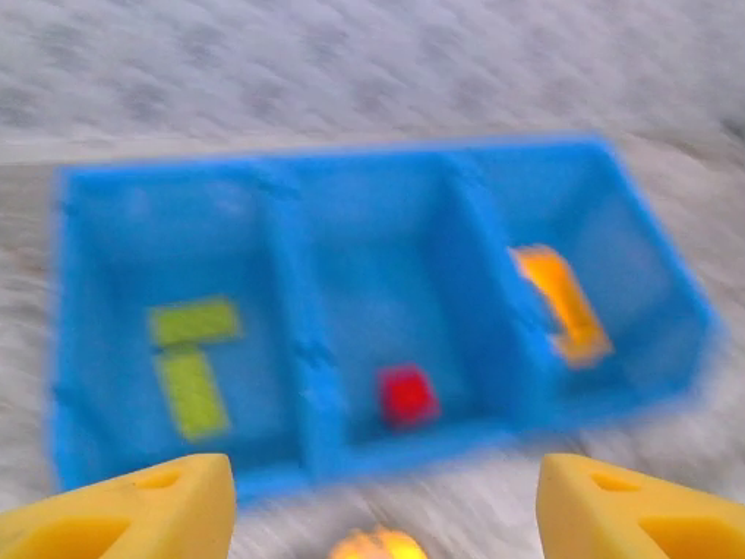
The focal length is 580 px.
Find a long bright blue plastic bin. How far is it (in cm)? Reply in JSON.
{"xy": [360, 262], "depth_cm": 53.4}
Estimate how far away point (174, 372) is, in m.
0.43
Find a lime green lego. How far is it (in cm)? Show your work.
Pixel: (185, 372)
Endpoints: (175, 347), (207, 435)
Span in the image = √((207 - 175)² + (435 - 347)²) = 94 px
Physical span ≈ 7.2 cm
Depth = focal length × physical span / span in the image = 580 × 7.2 / 94 = 44.4 cm
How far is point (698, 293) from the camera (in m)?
0.44
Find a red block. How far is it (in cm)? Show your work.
Pixel: (409, 400)
Endpoints: (405, 367), (413, 425)
Span in the image = √((413 - 405)² + (425 - 367)²) = 59 px
Physical span ≈ 4.3 cm
Depth = focal length × physical span / span in the image = 580 × 4.3 / 59 = 42.3 cm
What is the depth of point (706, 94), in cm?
73.8
